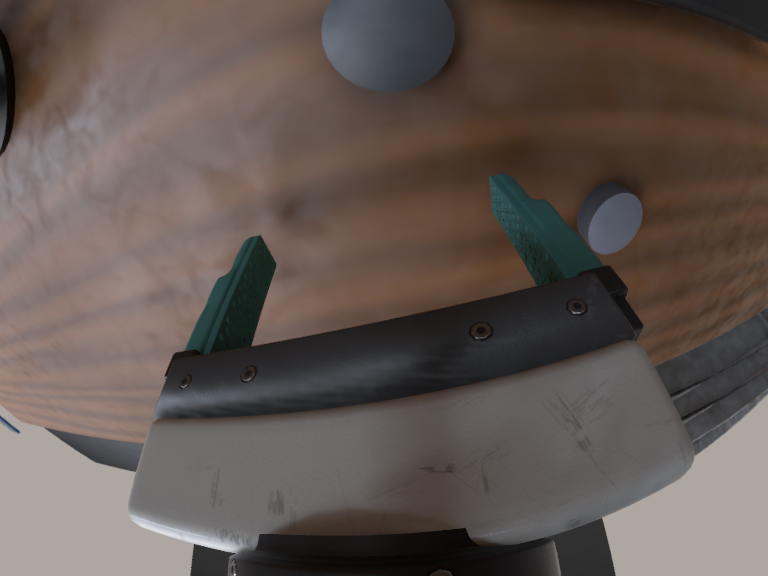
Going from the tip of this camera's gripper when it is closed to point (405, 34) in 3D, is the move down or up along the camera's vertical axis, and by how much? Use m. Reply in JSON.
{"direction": "up", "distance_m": 0.064}

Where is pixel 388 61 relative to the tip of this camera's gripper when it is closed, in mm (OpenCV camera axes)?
(6, -55, -46)

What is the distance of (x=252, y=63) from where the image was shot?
112 mm

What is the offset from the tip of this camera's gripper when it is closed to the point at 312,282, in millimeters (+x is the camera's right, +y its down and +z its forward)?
(-40, 28, 47)

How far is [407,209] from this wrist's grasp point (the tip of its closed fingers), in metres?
0.03

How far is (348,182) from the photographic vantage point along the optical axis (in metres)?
0.15

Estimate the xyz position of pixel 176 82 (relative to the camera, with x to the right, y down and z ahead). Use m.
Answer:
(-0.099, -0.098, 0.111)

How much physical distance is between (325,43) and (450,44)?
49 millimetres

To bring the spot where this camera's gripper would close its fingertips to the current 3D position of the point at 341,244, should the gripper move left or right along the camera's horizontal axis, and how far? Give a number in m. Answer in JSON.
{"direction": "left", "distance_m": 0.020}

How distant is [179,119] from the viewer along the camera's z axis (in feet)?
0.41

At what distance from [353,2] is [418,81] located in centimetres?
4.2

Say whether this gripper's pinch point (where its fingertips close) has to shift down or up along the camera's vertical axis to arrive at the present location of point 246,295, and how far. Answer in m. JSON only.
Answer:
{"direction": "down", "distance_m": 0.035}

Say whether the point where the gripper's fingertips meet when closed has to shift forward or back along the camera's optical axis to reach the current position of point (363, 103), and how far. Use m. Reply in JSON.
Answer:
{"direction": "back", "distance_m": 0.020}

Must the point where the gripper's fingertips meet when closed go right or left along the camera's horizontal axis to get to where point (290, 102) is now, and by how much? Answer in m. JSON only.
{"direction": "left", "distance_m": 0.038}

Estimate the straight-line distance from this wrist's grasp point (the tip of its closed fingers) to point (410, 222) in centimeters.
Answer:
3.0

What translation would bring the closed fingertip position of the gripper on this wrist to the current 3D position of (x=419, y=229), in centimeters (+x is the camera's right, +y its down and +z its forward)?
(2.4, -0.1, 2.6)

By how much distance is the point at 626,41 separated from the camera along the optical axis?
0.324 ft

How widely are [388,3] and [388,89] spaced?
3.6cm

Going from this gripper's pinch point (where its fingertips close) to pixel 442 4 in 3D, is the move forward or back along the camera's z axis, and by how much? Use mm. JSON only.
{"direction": "back", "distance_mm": 60}

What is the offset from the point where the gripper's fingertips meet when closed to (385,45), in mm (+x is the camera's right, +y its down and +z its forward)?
(5, -60, -51)
